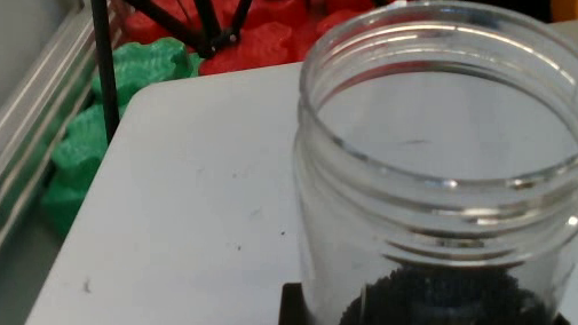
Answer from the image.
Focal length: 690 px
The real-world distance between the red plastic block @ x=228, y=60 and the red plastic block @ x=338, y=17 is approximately 16 cm.
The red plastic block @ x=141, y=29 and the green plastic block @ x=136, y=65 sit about 11 cm from each other.
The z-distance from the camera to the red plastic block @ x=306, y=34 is 93 cm.
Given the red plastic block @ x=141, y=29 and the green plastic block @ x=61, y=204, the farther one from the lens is the red plastic block.
